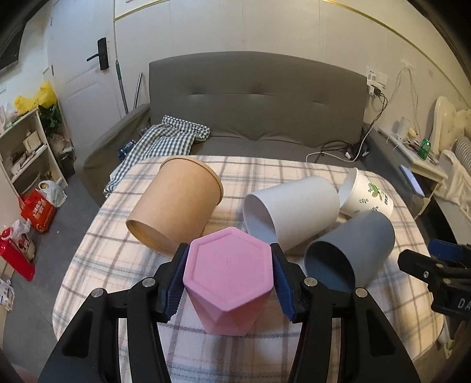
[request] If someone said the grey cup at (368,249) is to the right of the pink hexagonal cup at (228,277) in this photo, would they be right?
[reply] yes
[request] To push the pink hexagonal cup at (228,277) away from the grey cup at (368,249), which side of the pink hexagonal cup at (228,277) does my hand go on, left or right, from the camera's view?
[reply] right
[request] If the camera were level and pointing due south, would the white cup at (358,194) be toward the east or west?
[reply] west
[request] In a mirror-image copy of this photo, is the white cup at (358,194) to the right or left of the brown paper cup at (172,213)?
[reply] left
